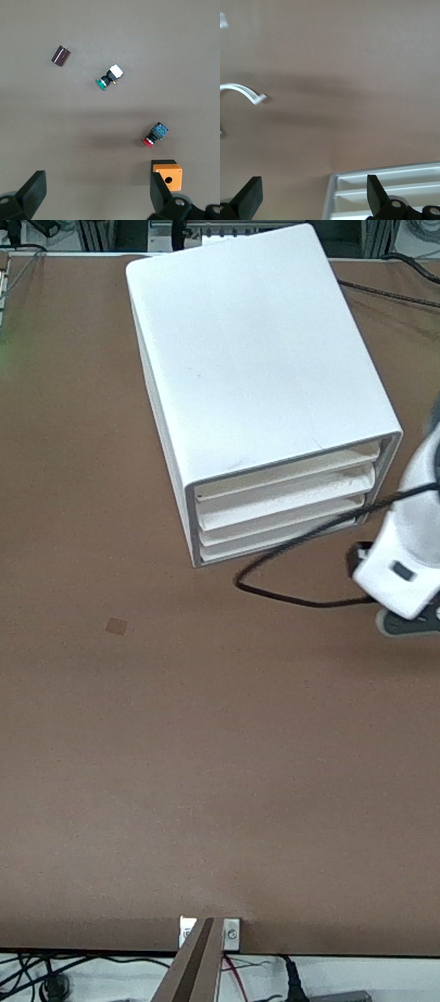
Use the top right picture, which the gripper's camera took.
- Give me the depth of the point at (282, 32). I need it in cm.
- 38.6 cm.
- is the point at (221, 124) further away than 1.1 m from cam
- No.
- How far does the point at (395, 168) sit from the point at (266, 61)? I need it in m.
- 0.401 m.
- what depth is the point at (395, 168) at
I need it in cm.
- 43.5 cm.
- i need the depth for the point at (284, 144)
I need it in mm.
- 461 mm.
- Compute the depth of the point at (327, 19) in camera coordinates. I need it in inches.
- 14.6 in.
